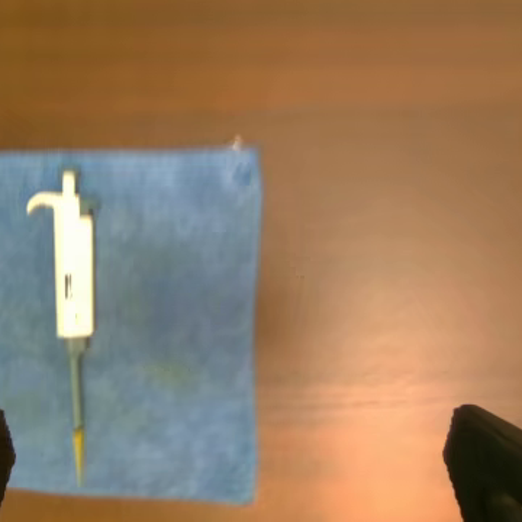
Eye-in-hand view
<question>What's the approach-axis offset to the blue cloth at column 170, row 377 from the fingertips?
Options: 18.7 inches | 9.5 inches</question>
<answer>9.5 inches</answer>
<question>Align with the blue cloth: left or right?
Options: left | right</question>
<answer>left</answer>
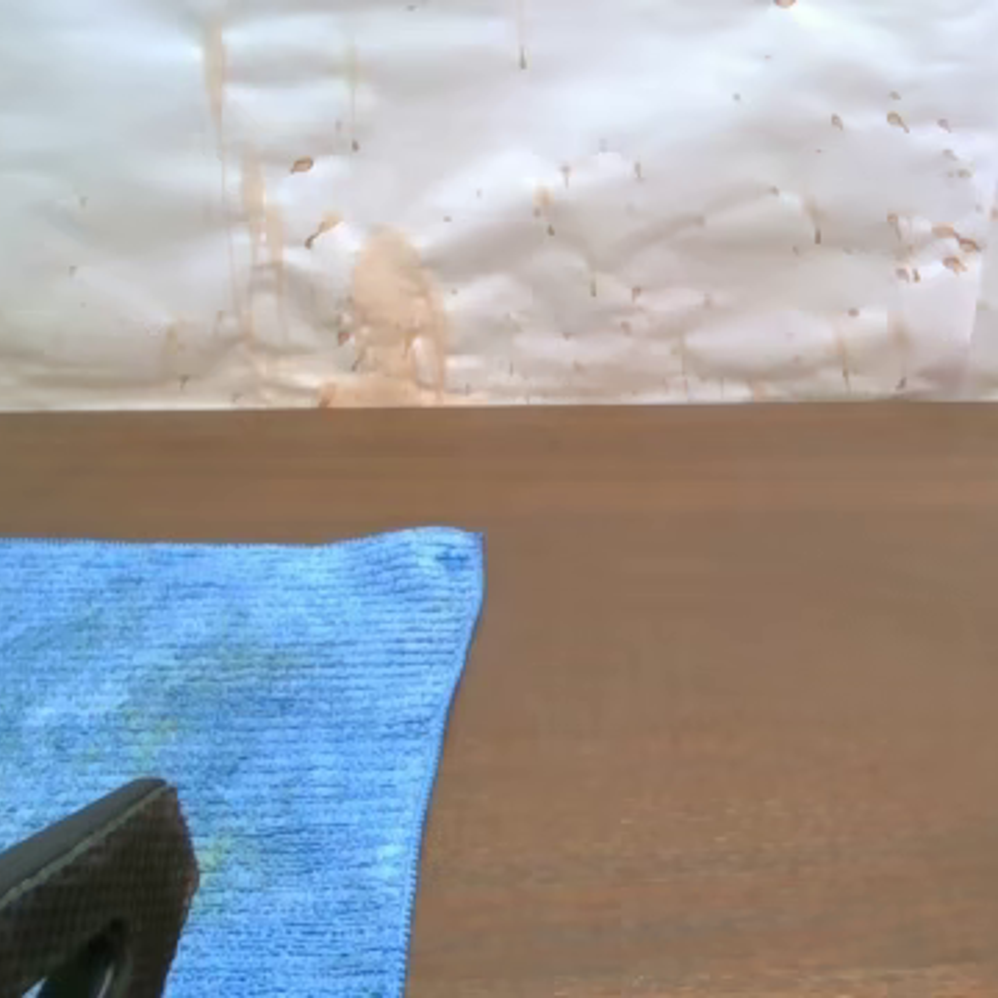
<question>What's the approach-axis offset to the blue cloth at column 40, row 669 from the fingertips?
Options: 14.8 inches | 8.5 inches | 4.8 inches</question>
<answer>8.5 inches</answer>
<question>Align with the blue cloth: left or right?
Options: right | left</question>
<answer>left</answer>
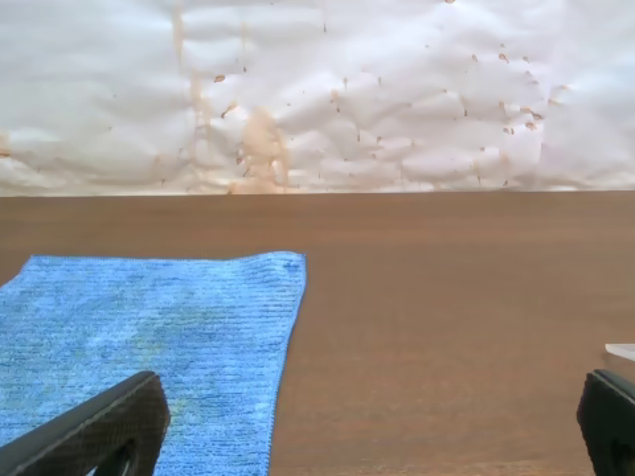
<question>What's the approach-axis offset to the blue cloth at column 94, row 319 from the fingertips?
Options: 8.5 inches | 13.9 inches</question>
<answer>8.5 inches</answer>
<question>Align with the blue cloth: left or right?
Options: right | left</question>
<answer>left</answer>
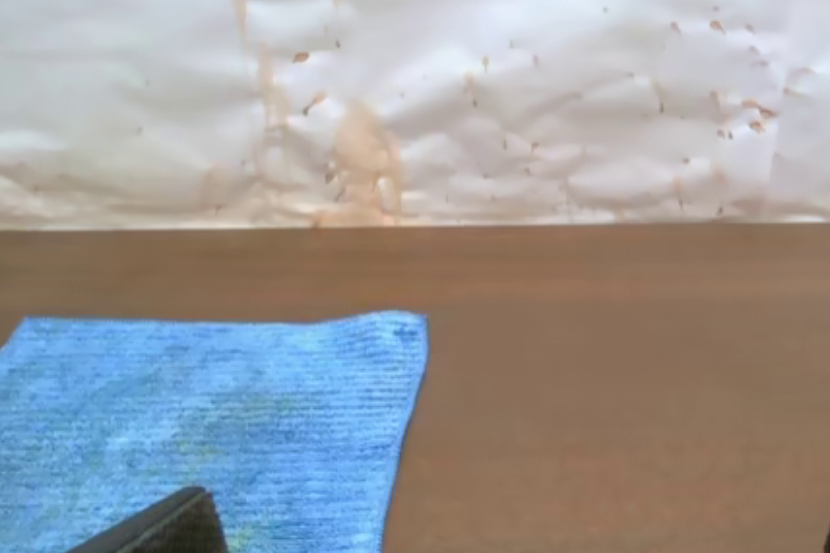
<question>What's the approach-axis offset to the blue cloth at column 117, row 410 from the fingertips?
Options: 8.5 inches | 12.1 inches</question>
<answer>8.5 inches</answer>
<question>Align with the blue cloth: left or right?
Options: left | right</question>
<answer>left</answer>
